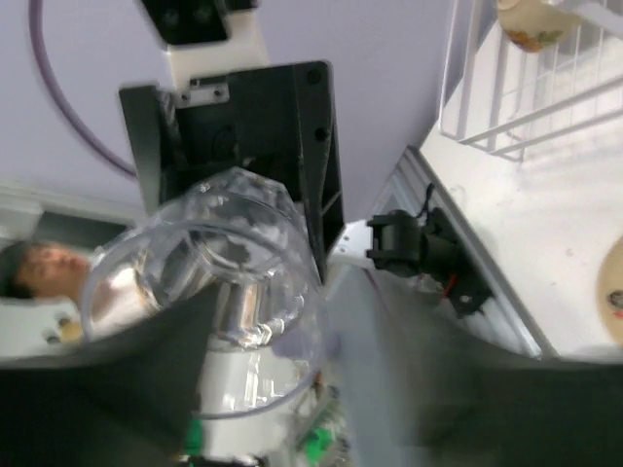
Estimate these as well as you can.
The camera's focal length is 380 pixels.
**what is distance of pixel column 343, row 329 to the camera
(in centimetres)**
I'd estimate 93.7 centimetres.

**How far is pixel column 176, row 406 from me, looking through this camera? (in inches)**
It's roughly 3.4 inches from the lens.

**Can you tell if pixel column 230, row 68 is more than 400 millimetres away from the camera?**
nope

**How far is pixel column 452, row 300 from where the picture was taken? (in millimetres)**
Around 583 millimetres.

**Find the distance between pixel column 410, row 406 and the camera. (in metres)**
Close to 0.090 metres.

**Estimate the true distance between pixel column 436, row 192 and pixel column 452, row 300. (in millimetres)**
Roughly 199 millimetres in a straight line.

